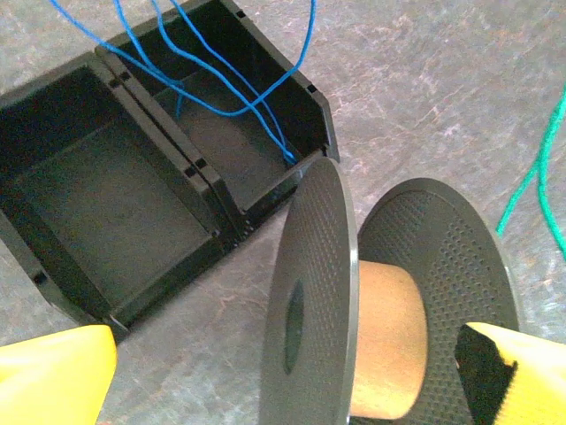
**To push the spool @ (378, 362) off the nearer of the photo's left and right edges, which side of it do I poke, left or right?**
Left

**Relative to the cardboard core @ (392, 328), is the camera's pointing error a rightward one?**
No

